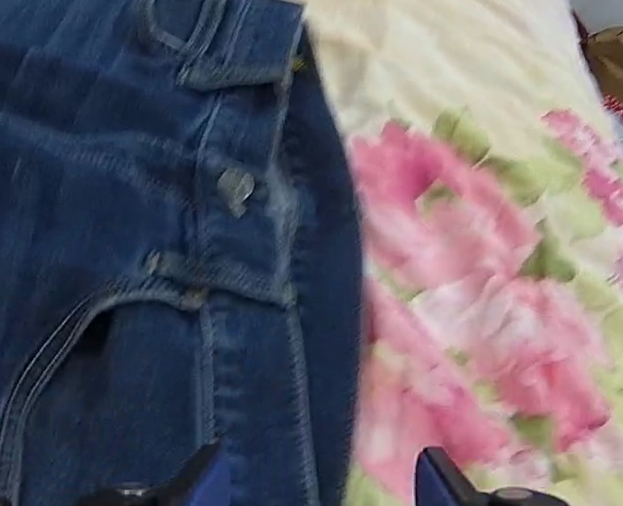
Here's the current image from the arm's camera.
Input: Report the depth value at the waistband seen at (281, 505).
Output: 22.0 cm
Input: Estimate the distance between the camera and point (138, 22).
Output: 38.6 cm
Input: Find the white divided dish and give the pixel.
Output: can't see any white divided dish
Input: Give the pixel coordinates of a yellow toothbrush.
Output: no yellow toothbrush visible
